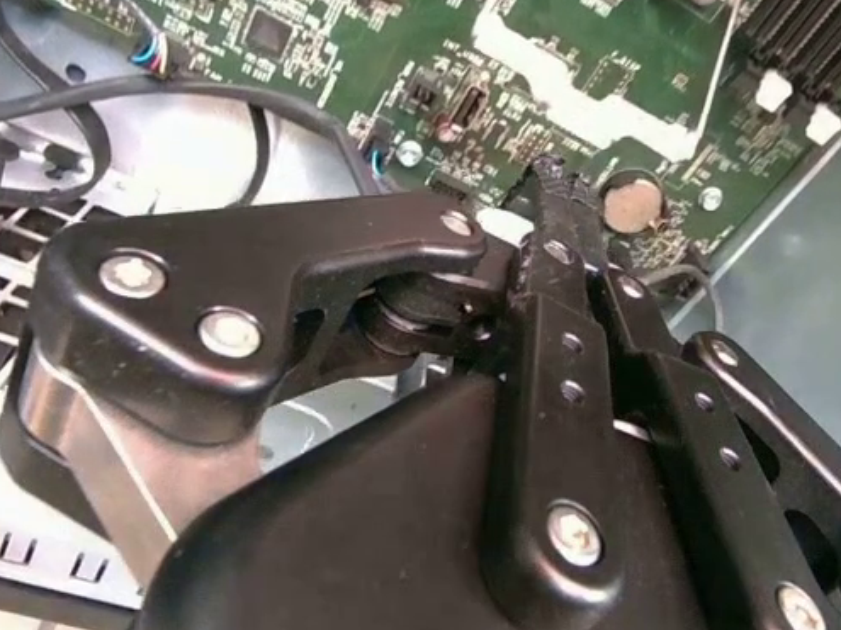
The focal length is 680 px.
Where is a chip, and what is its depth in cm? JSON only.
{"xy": [267, 33], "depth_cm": 19.0}
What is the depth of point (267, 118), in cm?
21.6
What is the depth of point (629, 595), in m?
0.067
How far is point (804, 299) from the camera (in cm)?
19.7
